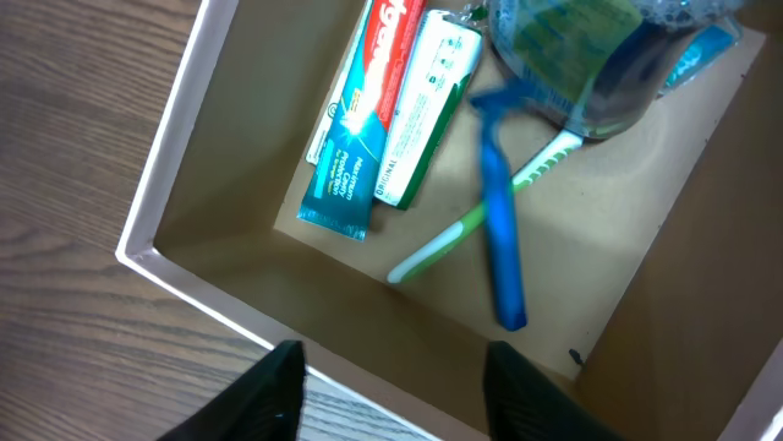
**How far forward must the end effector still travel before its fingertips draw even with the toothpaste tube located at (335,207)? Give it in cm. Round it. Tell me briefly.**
About 10 cm.

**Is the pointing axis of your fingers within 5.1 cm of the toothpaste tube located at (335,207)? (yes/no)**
Yes

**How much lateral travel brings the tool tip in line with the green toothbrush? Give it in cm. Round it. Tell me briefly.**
From here, 8 cm to the right.

